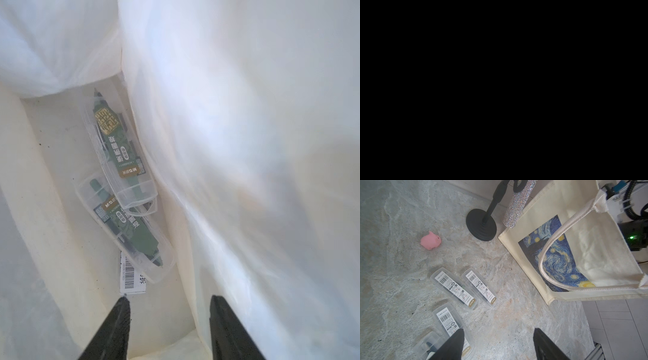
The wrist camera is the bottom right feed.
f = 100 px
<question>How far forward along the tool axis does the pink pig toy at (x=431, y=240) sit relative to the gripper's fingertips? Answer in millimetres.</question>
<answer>About 194 mm, forward only.</answer>
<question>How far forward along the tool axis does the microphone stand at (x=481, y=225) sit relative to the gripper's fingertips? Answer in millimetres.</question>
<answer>About 319 mm, forward only.</answer>
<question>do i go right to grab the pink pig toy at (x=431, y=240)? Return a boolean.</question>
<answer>false</answer>
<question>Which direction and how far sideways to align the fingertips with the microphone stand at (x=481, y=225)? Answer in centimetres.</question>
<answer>6.3 cm left, more or less.</answer>
